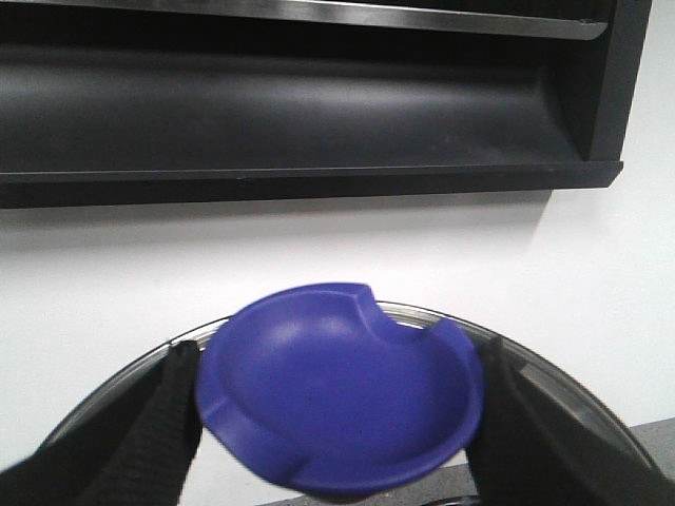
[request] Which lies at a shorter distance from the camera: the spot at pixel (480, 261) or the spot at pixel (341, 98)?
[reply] the spot at pixel (341, 98)
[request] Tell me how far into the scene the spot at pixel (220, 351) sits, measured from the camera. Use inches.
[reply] Its depth is about 4.1 inches.
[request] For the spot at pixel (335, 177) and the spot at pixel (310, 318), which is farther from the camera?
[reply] The spot at pixel (335, 177) is farther.
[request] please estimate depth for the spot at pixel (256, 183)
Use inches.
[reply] I'd say 13.7 inches.
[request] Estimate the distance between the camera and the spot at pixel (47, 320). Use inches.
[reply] 15.7 inches.
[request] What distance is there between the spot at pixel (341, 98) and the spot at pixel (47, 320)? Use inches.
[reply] Roughly 11.1 inches.
